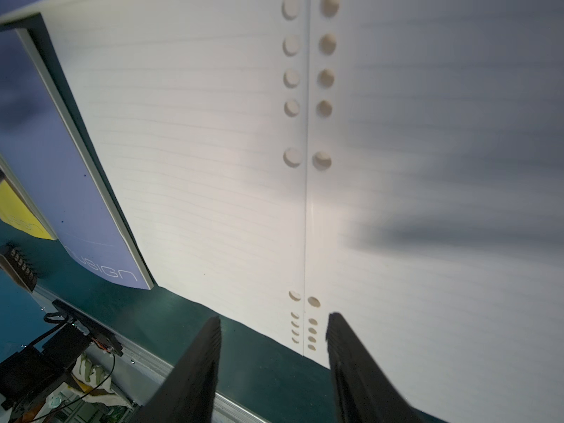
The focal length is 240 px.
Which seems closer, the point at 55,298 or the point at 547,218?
the point at 547,218

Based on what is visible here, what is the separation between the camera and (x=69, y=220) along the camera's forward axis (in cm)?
22.4

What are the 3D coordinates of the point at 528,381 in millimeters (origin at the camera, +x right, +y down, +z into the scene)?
(113, 73, 118)

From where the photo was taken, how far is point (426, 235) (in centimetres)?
9.9

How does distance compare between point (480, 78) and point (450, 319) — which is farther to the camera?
point (450, 319)

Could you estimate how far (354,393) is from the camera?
0.072 metres

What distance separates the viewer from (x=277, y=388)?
23.7cm

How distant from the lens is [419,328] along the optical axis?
12.7 centimetres

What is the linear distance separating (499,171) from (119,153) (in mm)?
191

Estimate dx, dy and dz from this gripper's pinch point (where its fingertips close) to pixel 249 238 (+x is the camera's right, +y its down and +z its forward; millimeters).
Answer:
(-15, -32, 46)

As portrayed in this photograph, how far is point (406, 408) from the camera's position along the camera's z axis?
0.185 feet

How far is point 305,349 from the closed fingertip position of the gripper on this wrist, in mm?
97

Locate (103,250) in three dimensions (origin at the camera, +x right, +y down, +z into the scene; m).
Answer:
(-0.179, 0.036, 0.228)

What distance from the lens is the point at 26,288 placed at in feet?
1.445

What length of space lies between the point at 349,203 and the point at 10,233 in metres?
0.558

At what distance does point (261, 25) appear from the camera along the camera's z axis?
8.1cm

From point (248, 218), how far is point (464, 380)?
140mm

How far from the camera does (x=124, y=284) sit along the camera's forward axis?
0.823ft

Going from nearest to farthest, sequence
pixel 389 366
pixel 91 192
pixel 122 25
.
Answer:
pixel 122 25
pixel 389 366
pixel 91 192

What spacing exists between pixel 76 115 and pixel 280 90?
14.8 centimetres

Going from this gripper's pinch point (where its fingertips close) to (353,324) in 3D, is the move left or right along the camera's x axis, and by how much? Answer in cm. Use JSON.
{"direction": "right", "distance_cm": 4.7}

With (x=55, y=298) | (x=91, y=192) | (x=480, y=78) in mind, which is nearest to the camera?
(x=480, y=78)

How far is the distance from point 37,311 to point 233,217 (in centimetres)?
83.3

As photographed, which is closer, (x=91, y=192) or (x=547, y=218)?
(x=547, y=218)

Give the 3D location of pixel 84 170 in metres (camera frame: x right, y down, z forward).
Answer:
(-0.150, -0.029, 0.170)

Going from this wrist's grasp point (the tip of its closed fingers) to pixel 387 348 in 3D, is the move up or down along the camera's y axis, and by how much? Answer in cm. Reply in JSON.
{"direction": "down", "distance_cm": 2.6}

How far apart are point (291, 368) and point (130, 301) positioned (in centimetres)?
21.6
